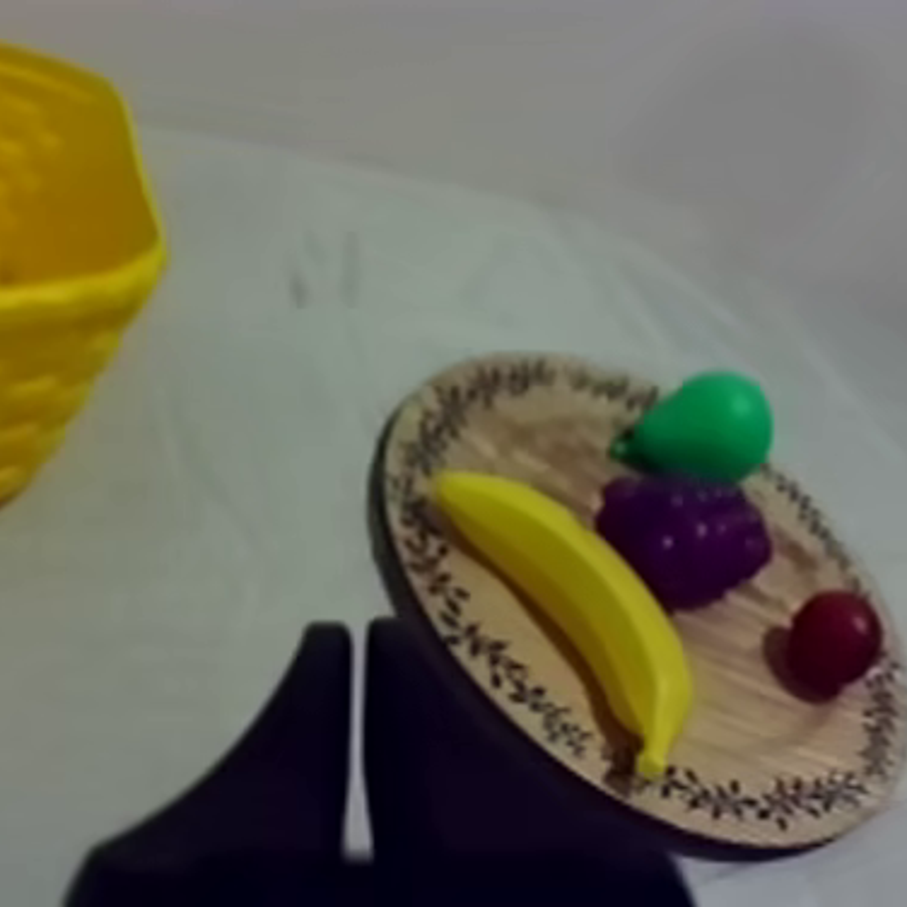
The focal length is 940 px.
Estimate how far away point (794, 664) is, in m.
0.427
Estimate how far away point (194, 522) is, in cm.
38.3
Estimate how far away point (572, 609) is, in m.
0.391
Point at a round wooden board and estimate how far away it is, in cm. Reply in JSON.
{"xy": [782, 775], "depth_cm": 37.1}
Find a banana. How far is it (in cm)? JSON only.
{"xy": [517, 527], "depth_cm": 40.0}
